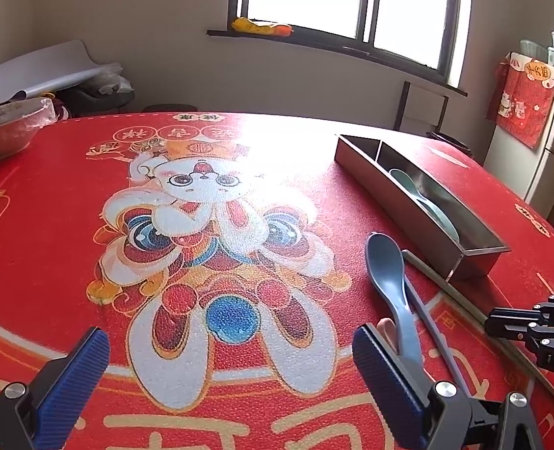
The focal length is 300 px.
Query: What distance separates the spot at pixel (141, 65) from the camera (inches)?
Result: It's 41.2in away.
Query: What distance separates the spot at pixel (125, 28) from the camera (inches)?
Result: It's 36.8in away.
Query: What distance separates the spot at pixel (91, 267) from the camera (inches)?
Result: It's 7.6in away.
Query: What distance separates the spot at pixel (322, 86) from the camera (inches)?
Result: It's 52.1in away.
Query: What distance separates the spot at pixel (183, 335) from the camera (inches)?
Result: It's 6.5in away.
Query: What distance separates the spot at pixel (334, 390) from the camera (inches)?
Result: It's 6.0in away.
